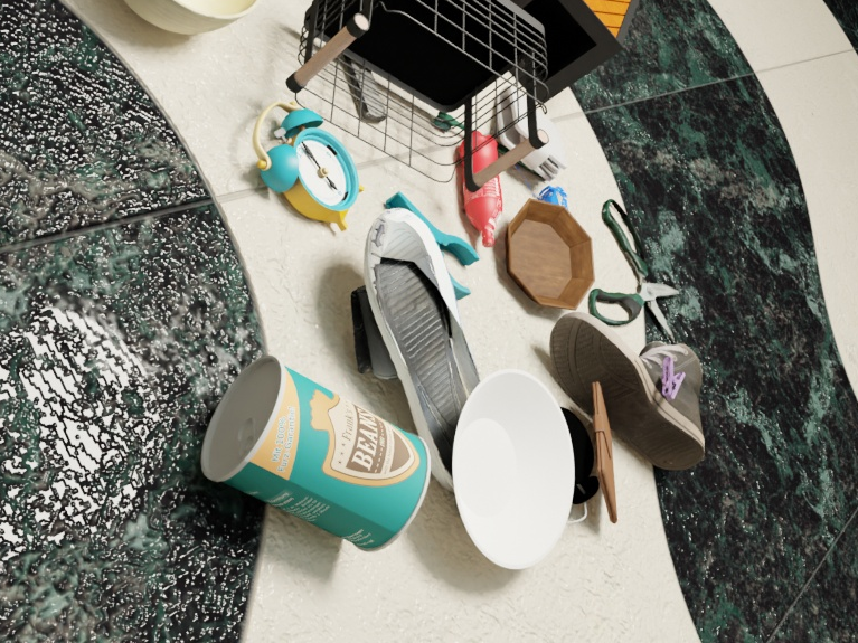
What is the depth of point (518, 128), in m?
1.23
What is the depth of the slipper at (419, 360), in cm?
94.0
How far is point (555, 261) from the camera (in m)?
1.14
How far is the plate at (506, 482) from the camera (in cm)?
92.7
